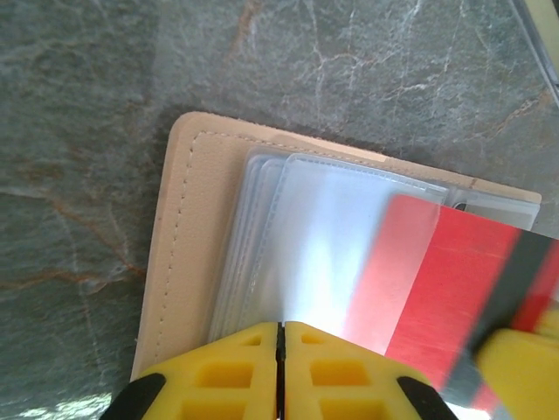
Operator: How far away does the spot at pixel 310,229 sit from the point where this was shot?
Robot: 8.5 centimetres
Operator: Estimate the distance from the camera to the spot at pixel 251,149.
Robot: 7.3 centimetres
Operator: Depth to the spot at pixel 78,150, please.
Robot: 6.0 centimetres
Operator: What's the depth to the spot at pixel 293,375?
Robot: 6.4 centimetres
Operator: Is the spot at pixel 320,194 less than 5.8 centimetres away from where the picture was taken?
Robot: No
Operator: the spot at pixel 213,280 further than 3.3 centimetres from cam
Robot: Yes
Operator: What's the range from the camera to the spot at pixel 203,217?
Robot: 7.3 centimetres
